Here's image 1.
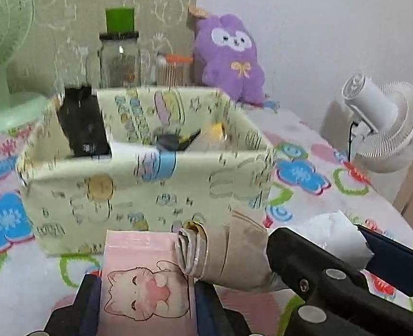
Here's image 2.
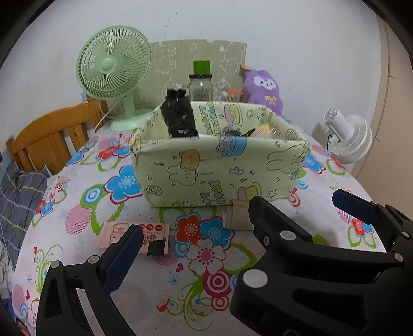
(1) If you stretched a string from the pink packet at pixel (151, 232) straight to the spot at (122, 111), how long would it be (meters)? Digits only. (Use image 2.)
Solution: 0.567
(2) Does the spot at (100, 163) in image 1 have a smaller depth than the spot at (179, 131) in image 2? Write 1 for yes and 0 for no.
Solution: 0
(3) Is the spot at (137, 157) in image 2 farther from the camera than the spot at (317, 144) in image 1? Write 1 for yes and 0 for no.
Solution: 0
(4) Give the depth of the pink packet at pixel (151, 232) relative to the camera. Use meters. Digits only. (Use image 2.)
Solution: 0.166
